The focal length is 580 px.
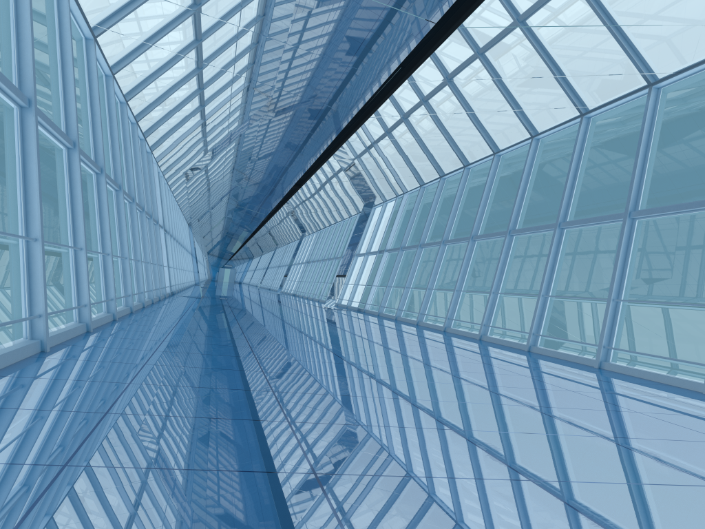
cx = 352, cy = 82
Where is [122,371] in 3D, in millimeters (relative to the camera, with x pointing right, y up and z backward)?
(-1788, -2248, -4539)

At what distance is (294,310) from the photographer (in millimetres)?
17639

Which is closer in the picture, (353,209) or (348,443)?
(348,443)

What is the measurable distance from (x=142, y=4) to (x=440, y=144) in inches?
297

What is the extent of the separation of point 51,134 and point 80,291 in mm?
1985

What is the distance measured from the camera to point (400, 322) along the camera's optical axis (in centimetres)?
1598

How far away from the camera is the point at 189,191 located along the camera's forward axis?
26.5m

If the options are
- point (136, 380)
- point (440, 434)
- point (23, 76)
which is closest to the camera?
point (440, 434)

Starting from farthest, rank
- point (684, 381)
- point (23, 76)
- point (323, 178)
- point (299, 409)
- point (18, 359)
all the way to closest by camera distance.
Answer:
1. point (323, 178)
2. point (684, 381)
3. point (23, 76)
4. point (18, 359)
5. point (299, 409)

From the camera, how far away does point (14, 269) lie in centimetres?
1923

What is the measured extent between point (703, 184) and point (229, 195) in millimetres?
36908

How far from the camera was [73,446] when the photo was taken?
2567mm

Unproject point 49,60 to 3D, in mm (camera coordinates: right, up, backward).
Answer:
(-14260, 1028, -27471)

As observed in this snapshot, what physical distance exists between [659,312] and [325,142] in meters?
36.2

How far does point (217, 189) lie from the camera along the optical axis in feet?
76.4

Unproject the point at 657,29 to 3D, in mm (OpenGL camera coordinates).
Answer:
(3747, 658, -7170)

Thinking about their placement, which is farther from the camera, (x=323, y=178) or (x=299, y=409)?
(x=323, y=178)

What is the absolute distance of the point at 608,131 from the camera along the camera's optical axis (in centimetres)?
4317

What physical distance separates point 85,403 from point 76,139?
4.85 meters

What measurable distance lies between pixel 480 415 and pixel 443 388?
3.56ft

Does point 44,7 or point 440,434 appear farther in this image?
point 44,7

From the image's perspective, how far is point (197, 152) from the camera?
17179 mm

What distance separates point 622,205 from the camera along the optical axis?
4042 centimetres
